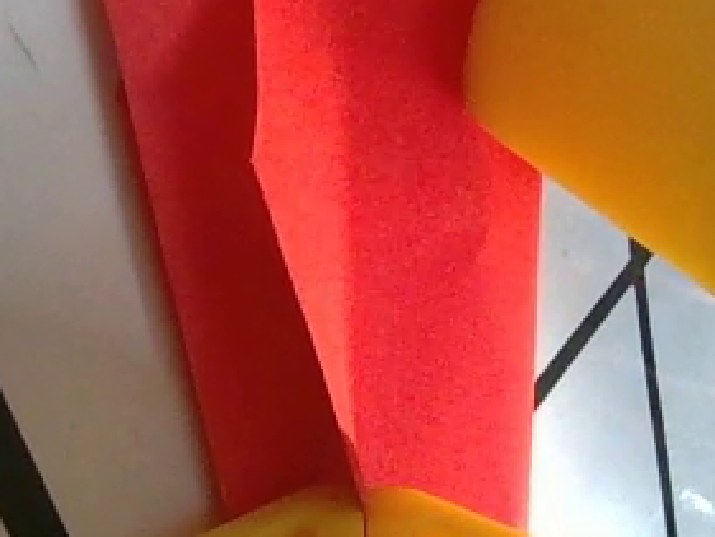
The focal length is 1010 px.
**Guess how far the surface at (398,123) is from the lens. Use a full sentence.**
From the viewpoint of this photo, the surface at (398,123) is 9.6 cm away.

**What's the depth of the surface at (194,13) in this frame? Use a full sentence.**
The photo places the surface at (194,13) at a depth of 7.7 cm.

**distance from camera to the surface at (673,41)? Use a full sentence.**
The camera's distance to the surface at (673,41) comes out to 7.7 cm.

